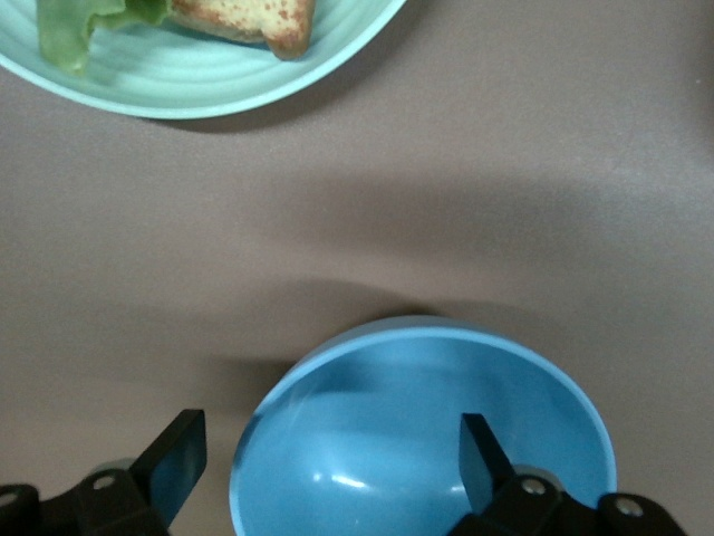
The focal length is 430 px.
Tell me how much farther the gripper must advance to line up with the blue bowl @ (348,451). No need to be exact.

3 centimeters

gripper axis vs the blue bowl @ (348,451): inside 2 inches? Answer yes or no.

yes

